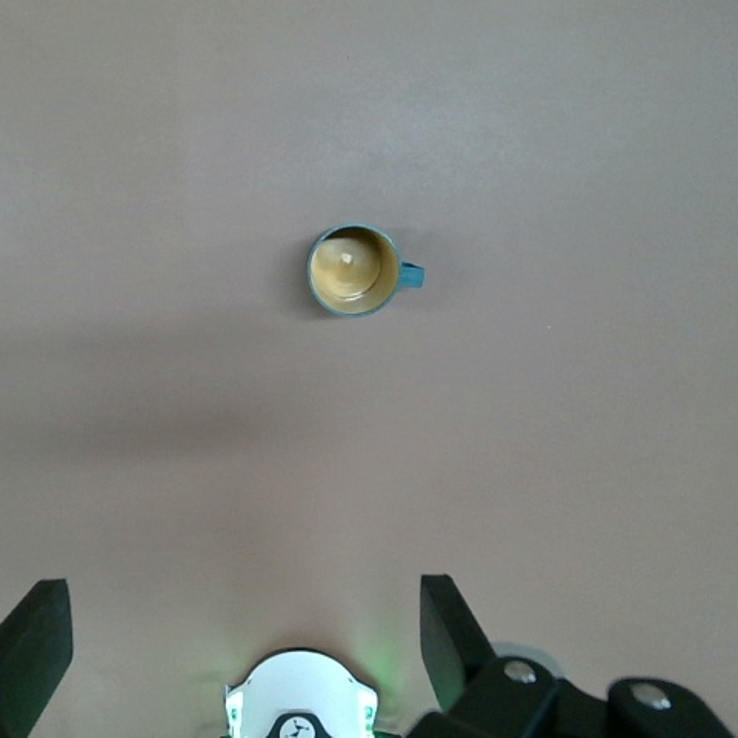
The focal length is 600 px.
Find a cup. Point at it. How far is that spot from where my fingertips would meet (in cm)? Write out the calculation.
Where the fingertips would meet: pixel (245, 588), depth ≈ 16.4 cm
Cup: pixel (359, 269), depth ≈ 60.9 cm
Forward = object depth - fingertip depth = 60.9 - 16.4 = 44.5 cm
Right of the fingertips ≈ 8.6 cm
Down from the fingertips ≈ -16.4 cm
Distance = √(forward² + right² + down²) = √(44.5² + 8.6² + (-16.4)²) = 48.2 cm
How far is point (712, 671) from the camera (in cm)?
71.3
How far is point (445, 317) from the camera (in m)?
0.620
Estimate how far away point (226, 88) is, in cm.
57.3
